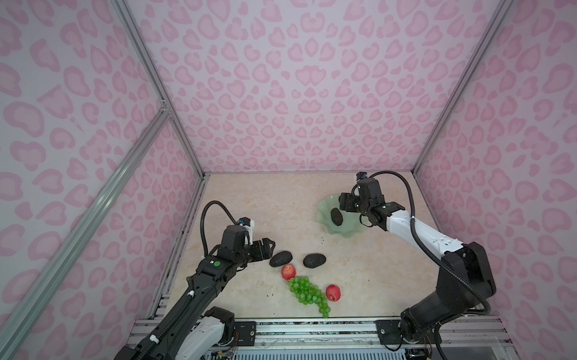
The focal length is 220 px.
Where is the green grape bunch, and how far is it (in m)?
(307, 293), 0.794 m
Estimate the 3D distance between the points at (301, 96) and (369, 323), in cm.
91.1
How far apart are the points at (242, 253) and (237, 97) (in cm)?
65.7
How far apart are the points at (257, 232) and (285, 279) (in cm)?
25.8
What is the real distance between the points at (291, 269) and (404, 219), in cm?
45.5
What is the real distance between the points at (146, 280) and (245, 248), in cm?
45.8
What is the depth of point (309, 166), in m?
1.245
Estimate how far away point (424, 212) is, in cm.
106.2
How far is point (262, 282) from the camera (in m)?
0.862
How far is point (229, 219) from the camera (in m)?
0.715
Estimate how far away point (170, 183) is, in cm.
100.2
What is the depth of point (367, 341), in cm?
73.6
